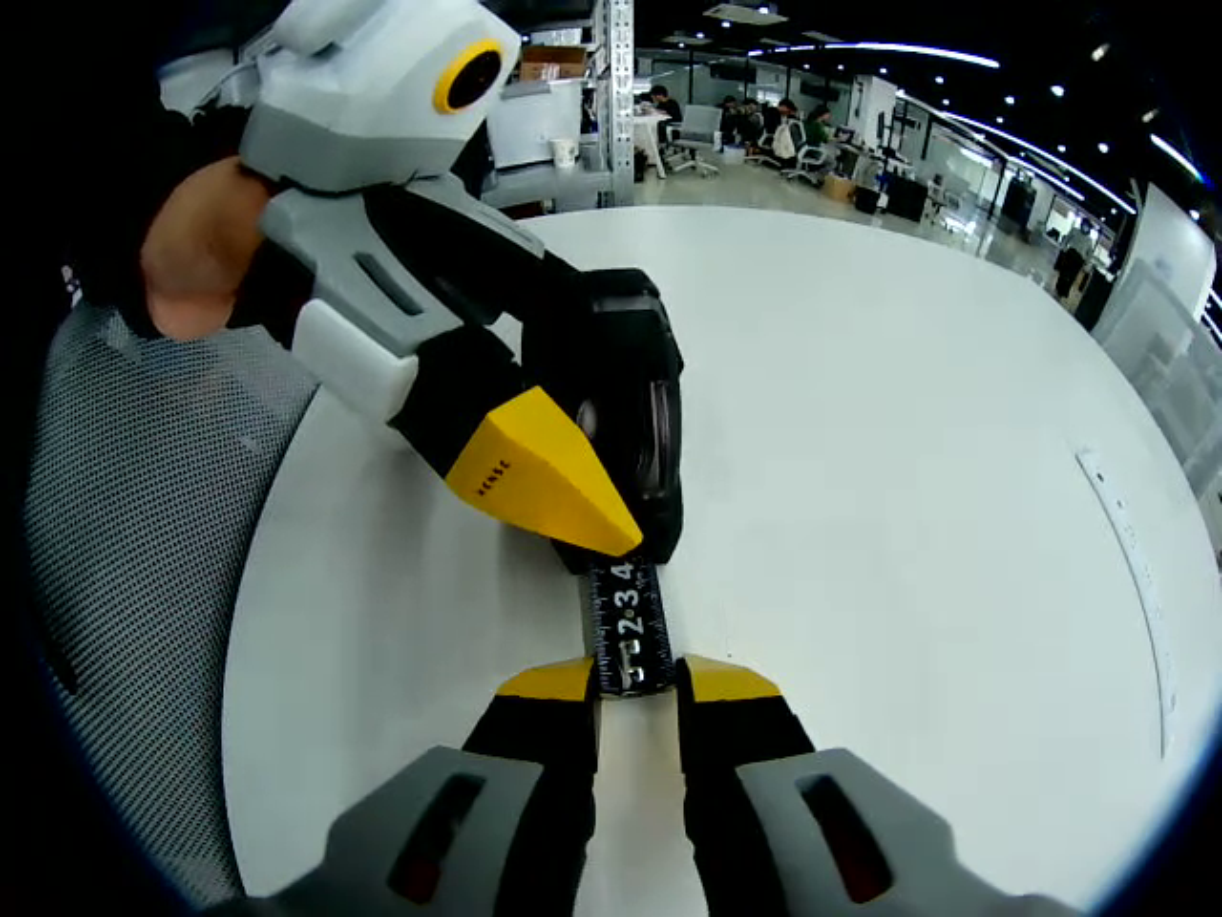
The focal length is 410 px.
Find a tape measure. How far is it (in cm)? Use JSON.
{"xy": [634, 658], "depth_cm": 11.1}
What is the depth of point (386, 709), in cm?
10.9
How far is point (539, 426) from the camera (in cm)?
9.1
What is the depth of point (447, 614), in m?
0.135
